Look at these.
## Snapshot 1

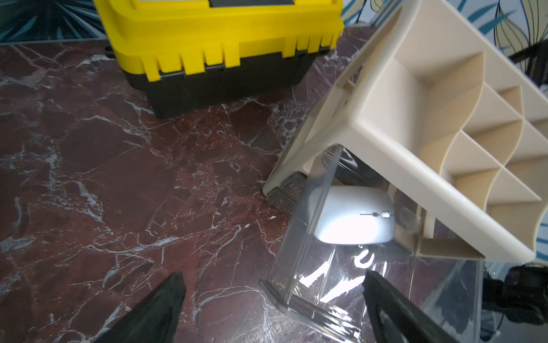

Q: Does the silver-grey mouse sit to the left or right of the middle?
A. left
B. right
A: B
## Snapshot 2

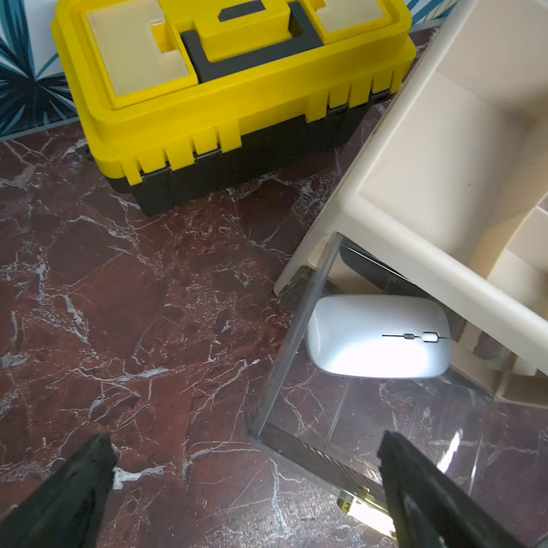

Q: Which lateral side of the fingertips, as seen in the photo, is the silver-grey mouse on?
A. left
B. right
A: B
